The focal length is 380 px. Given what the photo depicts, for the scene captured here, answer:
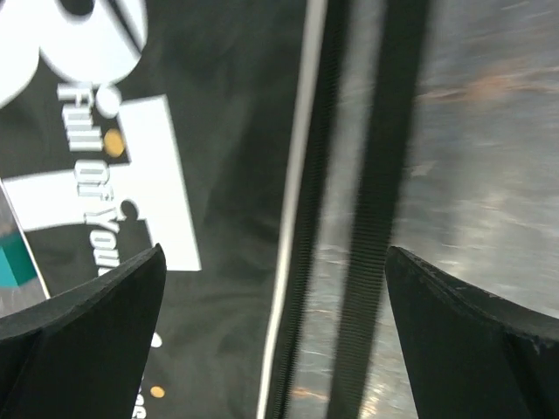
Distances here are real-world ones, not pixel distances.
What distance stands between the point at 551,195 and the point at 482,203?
24 mm

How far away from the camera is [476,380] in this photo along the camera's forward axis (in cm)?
8.1

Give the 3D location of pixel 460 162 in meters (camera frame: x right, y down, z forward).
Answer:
(0.071, -0.018, 0.147)

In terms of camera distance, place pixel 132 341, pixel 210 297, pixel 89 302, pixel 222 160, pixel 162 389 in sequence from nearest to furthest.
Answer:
1. pixel 89 302
2. pixel 132 341
3. pixel 222 160
4. pixel 210 297
5. pixel 162 389

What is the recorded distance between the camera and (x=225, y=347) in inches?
7.89

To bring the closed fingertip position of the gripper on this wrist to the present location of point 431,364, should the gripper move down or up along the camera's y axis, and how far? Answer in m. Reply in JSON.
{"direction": "down", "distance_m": 0.025}

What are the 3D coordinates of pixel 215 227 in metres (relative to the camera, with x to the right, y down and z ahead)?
(-0.030, 0.008, 0.177)

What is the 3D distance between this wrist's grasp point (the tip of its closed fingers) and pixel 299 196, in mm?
34

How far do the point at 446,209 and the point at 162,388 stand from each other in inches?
7.42

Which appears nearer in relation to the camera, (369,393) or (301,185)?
(301,185)

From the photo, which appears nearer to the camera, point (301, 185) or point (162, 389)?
point (301, 185)

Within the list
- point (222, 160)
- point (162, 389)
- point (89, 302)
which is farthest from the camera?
point (162, 389)

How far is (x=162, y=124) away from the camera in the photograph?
0.167m

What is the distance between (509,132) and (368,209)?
0.197ft

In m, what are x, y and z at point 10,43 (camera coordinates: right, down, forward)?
(-0.123, -0.076, 0.171)

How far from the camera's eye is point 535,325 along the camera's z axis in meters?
0.076

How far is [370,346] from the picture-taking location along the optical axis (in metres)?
0.187

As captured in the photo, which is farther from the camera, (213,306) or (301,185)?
(213,306)

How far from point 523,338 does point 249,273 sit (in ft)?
0.420

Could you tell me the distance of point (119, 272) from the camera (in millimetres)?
115

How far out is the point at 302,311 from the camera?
19.1cm

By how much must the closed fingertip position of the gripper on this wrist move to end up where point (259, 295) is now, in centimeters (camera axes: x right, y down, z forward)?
(-0.8, 2.3, 3.5)

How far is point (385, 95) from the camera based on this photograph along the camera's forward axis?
0.480 ft

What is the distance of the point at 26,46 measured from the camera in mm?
171

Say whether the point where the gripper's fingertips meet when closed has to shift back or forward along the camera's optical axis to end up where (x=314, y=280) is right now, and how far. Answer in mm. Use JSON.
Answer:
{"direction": "forward", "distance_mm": 34}

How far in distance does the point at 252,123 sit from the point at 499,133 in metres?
0.096

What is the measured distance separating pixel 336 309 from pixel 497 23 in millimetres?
135
